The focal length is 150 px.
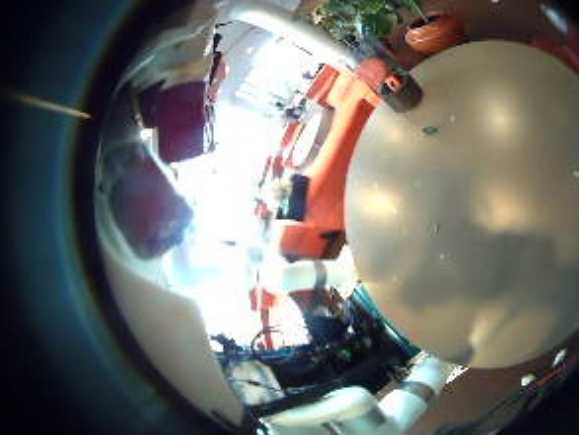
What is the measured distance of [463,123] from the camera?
0.381ft

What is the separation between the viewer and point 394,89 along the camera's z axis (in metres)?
0.242

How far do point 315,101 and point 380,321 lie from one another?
136.49 inches

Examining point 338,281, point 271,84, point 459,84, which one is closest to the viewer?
point 459,84

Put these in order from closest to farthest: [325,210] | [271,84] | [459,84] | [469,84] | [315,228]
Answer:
[469,84]
[459,84]
[325,210]
[315,228]
[271,84]

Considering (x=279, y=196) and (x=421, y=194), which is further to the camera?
(x=279, y=196)

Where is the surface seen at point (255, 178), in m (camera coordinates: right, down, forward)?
(-1.183, -1.241, 5.214)

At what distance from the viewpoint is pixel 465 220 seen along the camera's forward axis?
5.34 inches

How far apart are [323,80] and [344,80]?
3.745ft

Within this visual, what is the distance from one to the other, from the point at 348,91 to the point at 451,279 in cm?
225.2

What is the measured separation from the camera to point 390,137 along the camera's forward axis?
0.331m

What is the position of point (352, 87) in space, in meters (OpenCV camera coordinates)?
(0.642, -1.700, 1.382)

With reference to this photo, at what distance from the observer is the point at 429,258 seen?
20.4 cm

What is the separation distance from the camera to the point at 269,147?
531.5cm

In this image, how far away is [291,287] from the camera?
0.464 meters

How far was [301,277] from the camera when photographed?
0.455 m

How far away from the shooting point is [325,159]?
3.311ft

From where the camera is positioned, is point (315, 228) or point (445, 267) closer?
point (445, 267)

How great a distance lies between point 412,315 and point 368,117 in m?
1.092

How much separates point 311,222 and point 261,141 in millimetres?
4848

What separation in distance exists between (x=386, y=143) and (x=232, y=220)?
516.5 centimetres

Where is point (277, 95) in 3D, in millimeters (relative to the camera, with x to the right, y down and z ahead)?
(-820, -3966, 4303)

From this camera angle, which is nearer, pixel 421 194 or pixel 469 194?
pixel 469 194
